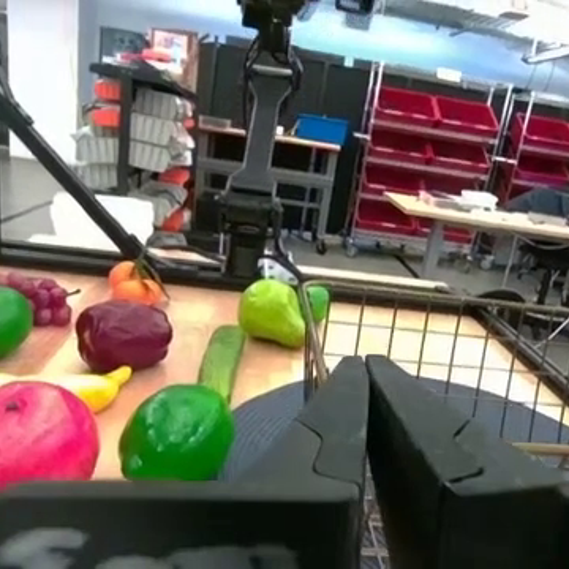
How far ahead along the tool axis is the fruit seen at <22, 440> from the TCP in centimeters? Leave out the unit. 13.1
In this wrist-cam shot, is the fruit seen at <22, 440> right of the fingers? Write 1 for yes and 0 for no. 0
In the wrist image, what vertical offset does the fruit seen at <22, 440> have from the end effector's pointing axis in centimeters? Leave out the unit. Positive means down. 11.8
